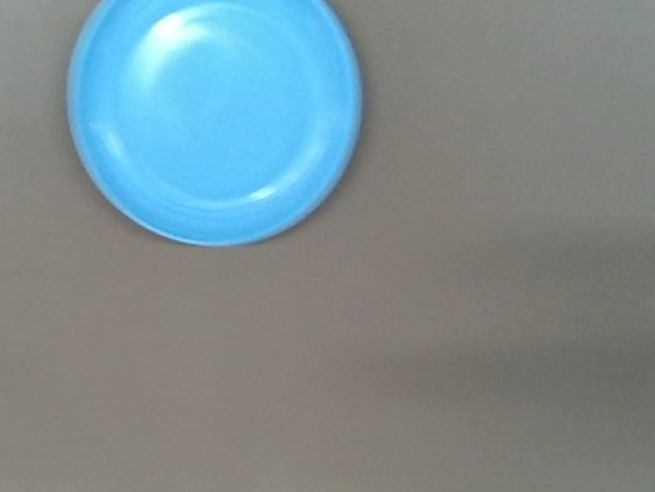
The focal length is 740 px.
### Compute the depth of the spot at pixel (61, 71) in camera coordinates. (Unit: cm) Leave out the unit.
52.2

### What's the length of the vector from the spot at pixel (94, 187) to the spot at pixel (440, 443)? (Unit: cm) Leave out the unit.
34.1

### Work out how far the spot at pixel (6, 123) is from the camera's viewpoint. (Unit: cm) Leave out the unit.
52.7

### What is the Euclidean distance between the spot at pixel (273, 439) and the spot at pixel (579, 321)? (Unit: cm) Leave out the unit.
25.5

### What's the depth of the spot at pixel (614, 105) in this frame? (Unit: cm) Leave out the unit.
55.1

### Guess how far the spot at pixel (440, 443) is from the lens. (Unit: cm) Leave out the unit.
60.5

### please estimate depth for the spot at pixel (94, 187)
(Unit: cm) Leave out the unit.
54.2

